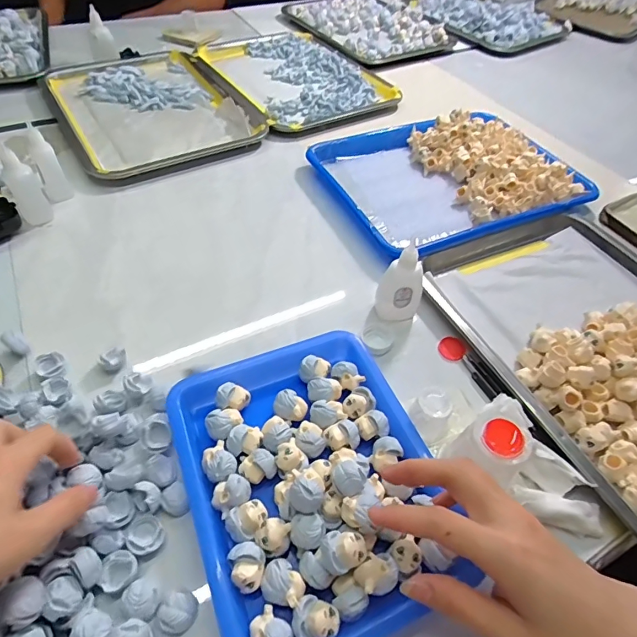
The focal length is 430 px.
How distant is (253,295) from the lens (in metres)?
0.462

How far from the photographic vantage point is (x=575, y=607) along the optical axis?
0.210m

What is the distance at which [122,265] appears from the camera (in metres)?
0.473

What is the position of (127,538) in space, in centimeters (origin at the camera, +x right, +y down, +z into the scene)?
(-13.0, 14.9, 29.1)

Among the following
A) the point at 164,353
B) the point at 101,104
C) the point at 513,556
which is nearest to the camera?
the point at 513,556

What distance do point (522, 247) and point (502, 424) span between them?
31.4cm

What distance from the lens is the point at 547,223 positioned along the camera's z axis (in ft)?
1.771

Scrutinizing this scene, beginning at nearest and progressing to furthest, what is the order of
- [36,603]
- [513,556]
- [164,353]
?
[513,556]
[36,603]
[164,353]

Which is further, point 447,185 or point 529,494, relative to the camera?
point 447,185

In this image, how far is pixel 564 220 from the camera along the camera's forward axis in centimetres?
54.1

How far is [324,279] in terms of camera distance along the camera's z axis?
0.474 m

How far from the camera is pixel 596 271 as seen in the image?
1.632ft

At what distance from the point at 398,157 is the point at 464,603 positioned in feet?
1.859

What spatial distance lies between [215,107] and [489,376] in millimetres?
599

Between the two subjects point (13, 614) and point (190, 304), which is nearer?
point (13, 614)

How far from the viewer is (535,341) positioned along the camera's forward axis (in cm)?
39.8

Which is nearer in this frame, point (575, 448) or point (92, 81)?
point (575, 448)

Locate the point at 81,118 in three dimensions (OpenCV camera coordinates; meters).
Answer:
(-0.364, -0.306, 0.658)

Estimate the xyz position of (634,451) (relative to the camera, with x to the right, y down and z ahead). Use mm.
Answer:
(251, 106, 341)

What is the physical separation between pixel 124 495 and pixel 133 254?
276 millimetres

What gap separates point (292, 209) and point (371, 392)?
0.286m

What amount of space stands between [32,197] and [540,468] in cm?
58.2

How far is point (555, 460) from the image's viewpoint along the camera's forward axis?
0.335m
